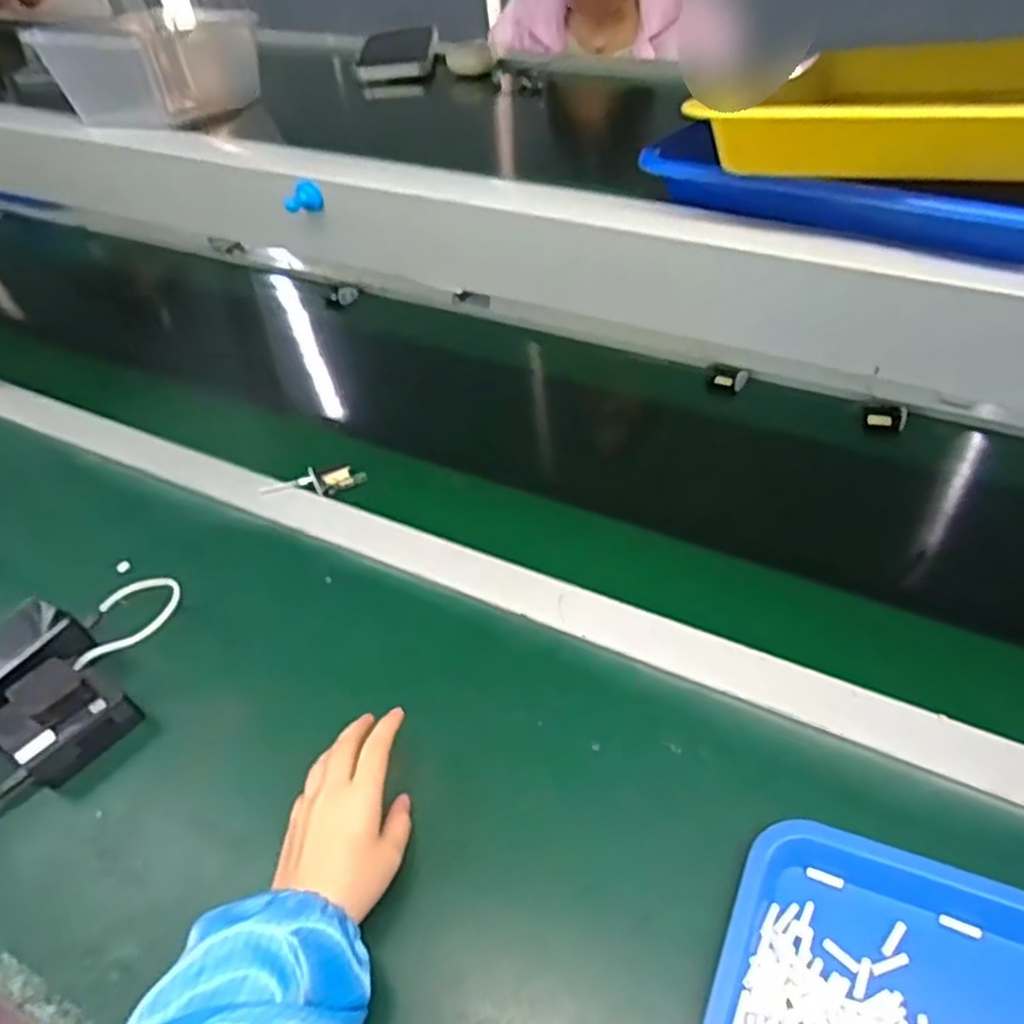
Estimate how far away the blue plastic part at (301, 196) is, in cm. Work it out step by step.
Endpoints: (283, 201), (324, 201)
Actual size: about 2.8 cm
Size in the image = 324 - 283 = 41 px
Focal length: about 710 px
Depth = focal length * actual size / size in the image = 710 * 2.8 / 41 = 48.5 cm
